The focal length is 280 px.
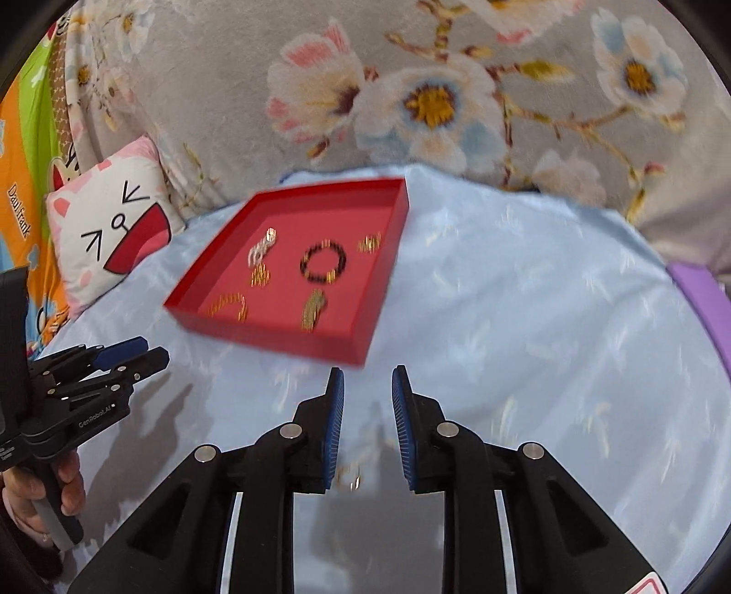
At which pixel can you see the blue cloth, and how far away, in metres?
(525, 320), 0.231 metres

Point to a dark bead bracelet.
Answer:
[323,262]

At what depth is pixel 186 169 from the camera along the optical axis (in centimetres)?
48.7

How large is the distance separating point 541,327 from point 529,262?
0.08 metres

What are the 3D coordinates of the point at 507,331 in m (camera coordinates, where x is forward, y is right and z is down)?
(0.228, 0.124, 0.021)

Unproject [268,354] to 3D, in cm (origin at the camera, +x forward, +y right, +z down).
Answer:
(25.8, -9.4, 4.5)

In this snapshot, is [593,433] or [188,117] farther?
[188,117]

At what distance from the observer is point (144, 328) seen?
320 millimetres

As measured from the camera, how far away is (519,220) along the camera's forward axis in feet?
0.97

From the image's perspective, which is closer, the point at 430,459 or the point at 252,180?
the point at 430,459

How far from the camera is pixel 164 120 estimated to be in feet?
1.25

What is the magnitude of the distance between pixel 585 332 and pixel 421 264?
18.8 cm

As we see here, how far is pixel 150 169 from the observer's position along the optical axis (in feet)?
1.55

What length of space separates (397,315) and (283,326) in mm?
108

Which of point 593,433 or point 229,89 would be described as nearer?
point 593,433

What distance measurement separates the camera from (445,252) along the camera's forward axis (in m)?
0.31

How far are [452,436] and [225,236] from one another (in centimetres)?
39.0

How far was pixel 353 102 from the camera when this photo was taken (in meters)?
0.33

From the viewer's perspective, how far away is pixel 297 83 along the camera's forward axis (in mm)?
309
